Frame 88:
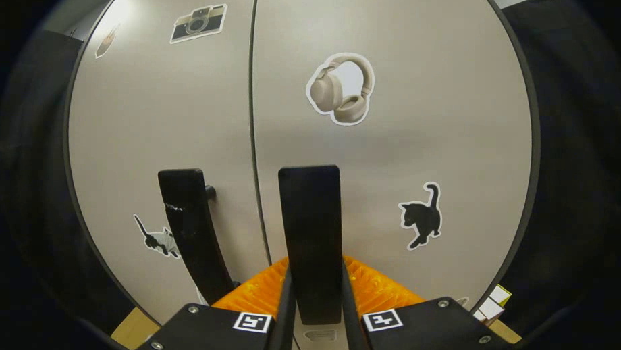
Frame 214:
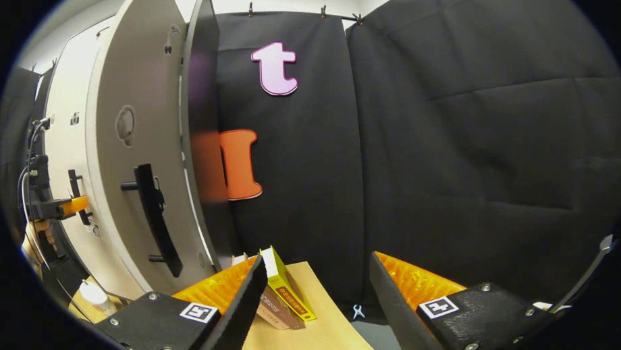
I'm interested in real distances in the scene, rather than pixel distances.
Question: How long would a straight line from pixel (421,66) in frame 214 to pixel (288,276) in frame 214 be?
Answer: ~0.386 m

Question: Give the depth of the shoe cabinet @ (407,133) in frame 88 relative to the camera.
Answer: ~0.151 m

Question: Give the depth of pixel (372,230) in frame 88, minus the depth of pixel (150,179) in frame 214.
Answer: 0.095 m

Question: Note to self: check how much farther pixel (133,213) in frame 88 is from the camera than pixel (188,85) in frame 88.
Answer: ~0.032 m

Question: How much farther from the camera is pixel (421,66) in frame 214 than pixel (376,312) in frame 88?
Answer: 0.186 m

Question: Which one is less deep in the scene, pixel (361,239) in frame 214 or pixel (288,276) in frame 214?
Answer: pixel (288,276) in frame 214

